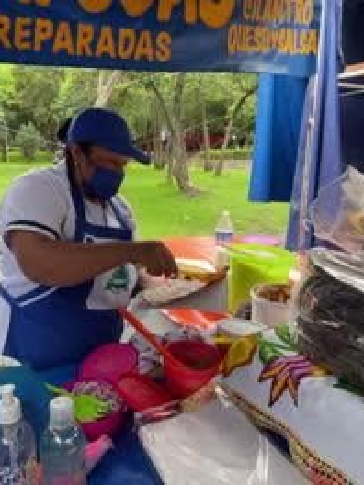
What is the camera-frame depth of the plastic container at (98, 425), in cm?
93.2
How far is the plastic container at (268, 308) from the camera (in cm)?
140.4
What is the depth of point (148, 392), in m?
0.991
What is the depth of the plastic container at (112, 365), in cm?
110.4
